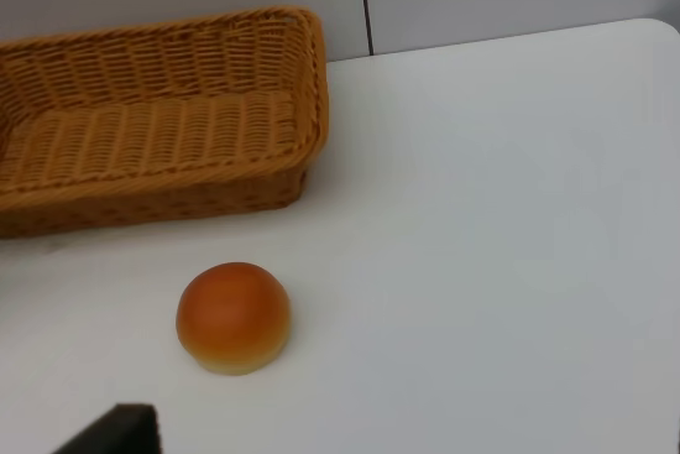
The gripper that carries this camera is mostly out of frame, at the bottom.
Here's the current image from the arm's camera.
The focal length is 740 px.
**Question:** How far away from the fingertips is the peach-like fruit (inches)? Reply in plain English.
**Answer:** approx 12.5 inches

